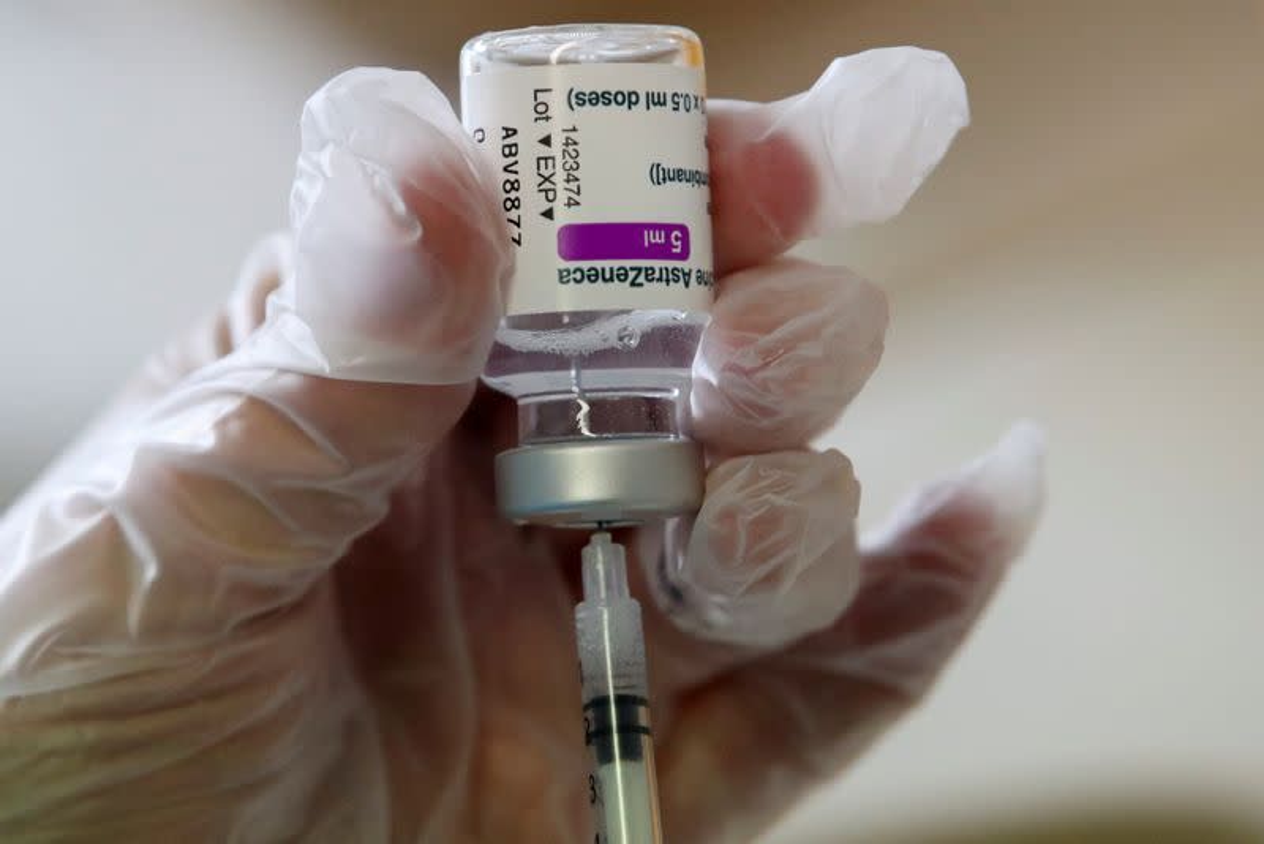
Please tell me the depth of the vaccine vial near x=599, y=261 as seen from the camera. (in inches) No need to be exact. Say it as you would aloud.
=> Seven inches
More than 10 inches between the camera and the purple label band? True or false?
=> False
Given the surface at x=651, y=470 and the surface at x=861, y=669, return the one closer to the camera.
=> The surface at x=651, y=470
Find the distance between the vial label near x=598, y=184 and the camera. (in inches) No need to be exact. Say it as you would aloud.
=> Seven inches
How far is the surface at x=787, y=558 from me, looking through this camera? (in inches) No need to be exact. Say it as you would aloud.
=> Eight inches
